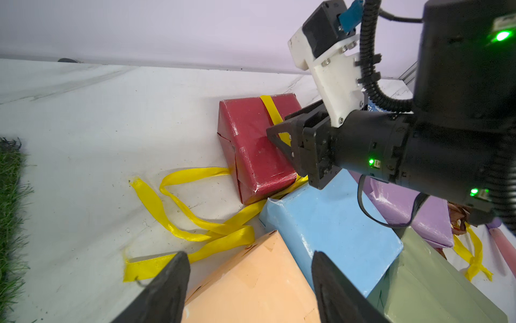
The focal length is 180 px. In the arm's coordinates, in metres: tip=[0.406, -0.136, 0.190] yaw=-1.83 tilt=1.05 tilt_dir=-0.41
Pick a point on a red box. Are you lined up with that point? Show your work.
Red box: pixel (262, 171)
Where the gripper would land if it went straight down: (226, 270)
Error right in the image ≈ 0.035 m
Error up in the image ≈ 0.103 m
Image right, in the arm's axes = (cos(yaw), sin(yaw)) = (cos(-1.83), sin(-1.83)) = (-0.256, -0.967)
Image up, in the arm's axes = (-sin(yaw), cos(yaw)) = (0.967, -0.256)
Move = error right × image right + error up × image up = 0.035 × (-0.256, -0.967) + 0.103 × (0.967, -0.256) = (0.091, -0.060) m
Goal = tip + move = (0.406, -0.136) + (0.091, -0.060) = (0.497, -0.196) m
Distance to move = √(0.091² + (-0.060)²) = 0.109 m
Lined up (within 0.02 m)? 0.109 ≥ 0.02, so no
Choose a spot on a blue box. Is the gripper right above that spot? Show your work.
Blue box: pixel (319, 220)
Where the gripper would land if it went straight down: (226, 270)
Error right in the image ≈ 0.106 m
Error up in the image ≈ 0.050 m
Image right, in the arm's axes = (cos(yaw), sin(yaw)) = (cos(-1.83), sin(-1.83)) = (-0.256, -0.967)
Image up, in the arm's axes = (-sin(yaw), cos(yaw)) = (0.967, -0.256)
Move = error right × image right + error up × image up = 0.106 × (-0.256, -0.967) + 0.050 × (0.967, -0.256) = (0.021, -0.115) m
Goal = tip + move = (0.406, -0.136) + (0.021, -0.115) = (0.427, -0.251) m
Distance to move = √(0.021² + (-0.115)²) = 0.117 m
Lined up (within 0.02 m)? 0.117 ≥ 0.02, so no
